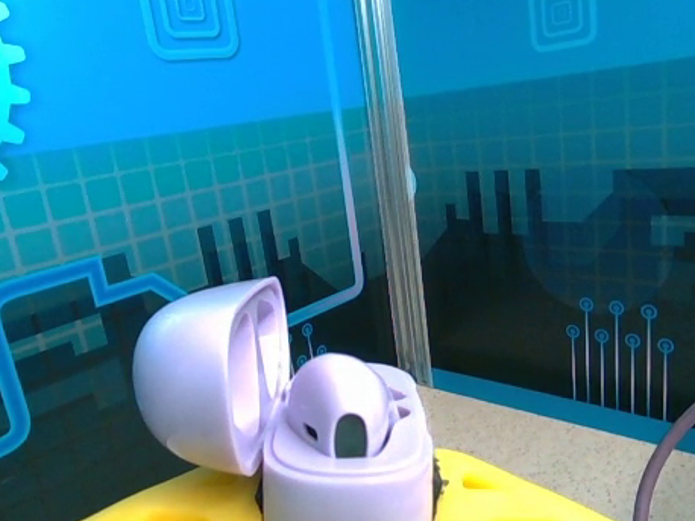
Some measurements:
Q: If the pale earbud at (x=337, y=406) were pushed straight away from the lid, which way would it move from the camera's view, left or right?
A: right
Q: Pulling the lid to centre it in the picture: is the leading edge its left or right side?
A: right
